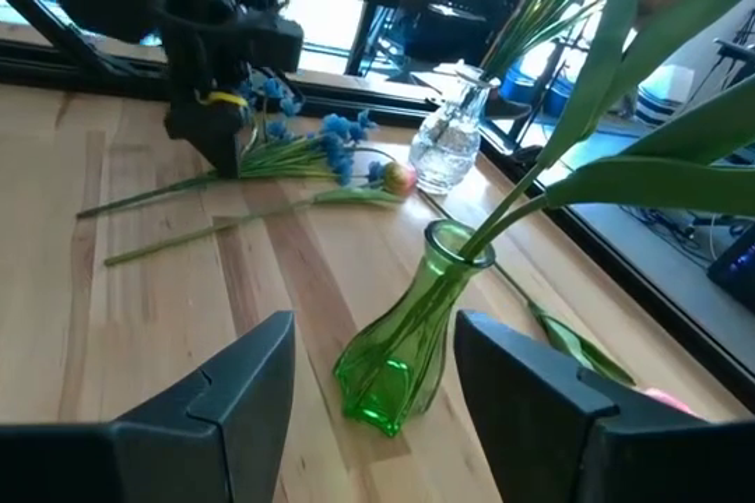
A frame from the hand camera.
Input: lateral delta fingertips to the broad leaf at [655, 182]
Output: Right: 82 millimetres
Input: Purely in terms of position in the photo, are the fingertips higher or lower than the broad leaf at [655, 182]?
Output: Lower
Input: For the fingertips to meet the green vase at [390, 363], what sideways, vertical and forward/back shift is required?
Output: Right: 18 millimetres, then down: 92 millimetres, then forward: 122 millimetres
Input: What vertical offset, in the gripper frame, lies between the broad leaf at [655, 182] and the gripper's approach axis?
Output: Up: 29 millimetres
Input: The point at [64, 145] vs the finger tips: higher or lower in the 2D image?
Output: Higher
